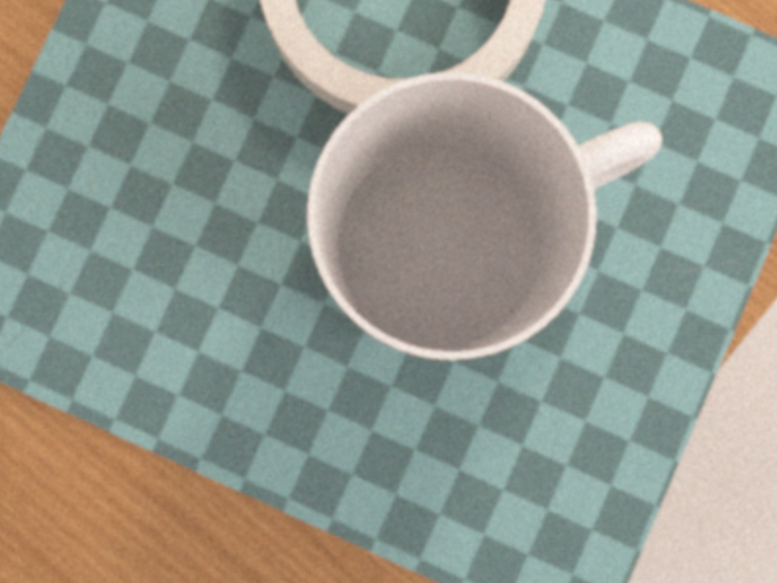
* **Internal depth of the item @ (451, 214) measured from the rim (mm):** 96
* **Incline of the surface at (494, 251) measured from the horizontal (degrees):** 0
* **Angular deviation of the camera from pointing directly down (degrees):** 3
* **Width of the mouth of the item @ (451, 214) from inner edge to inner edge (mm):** 75
